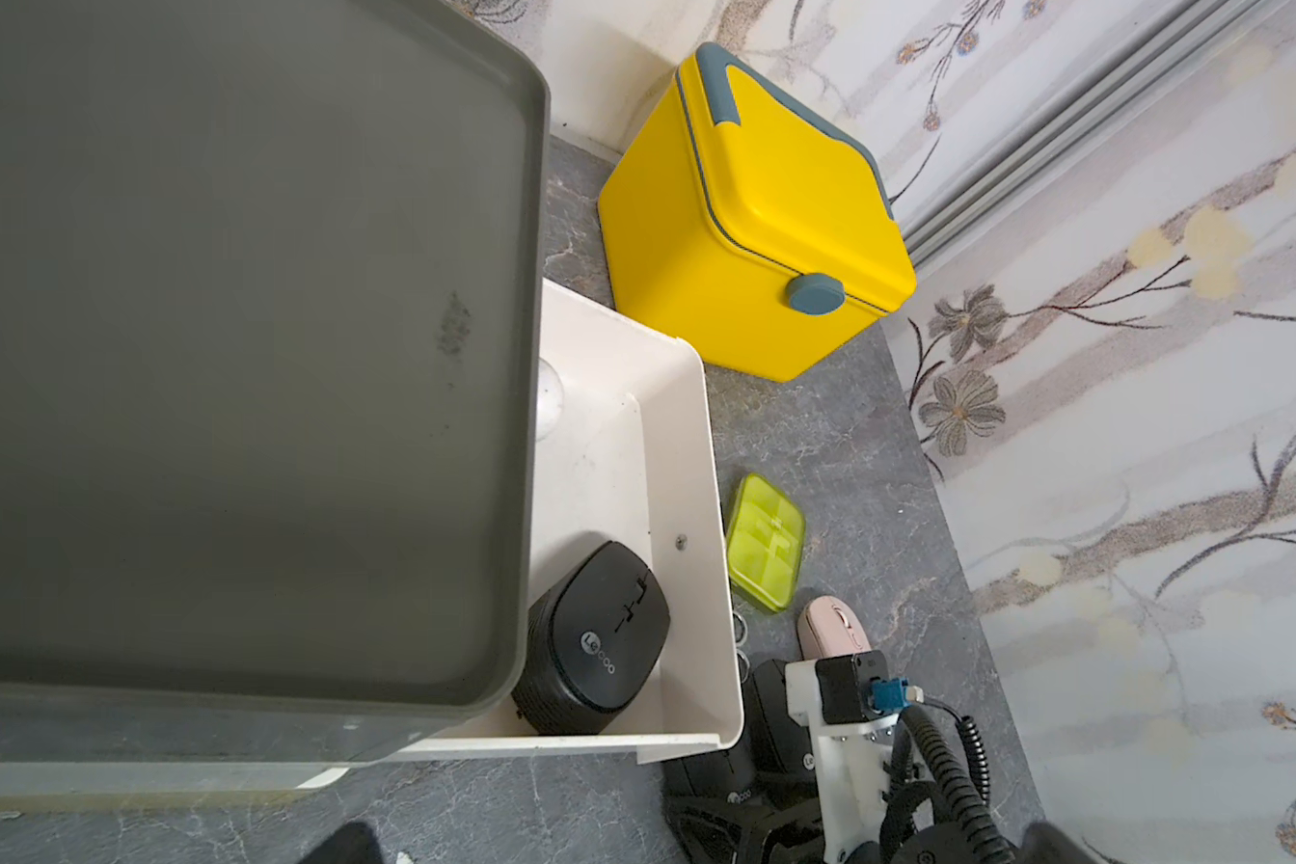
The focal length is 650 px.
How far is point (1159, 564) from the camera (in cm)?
68.0
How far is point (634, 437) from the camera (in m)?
0.37
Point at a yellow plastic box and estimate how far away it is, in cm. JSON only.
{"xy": [755, 251], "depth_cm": 44.4}
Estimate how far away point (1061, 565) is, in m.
0.75
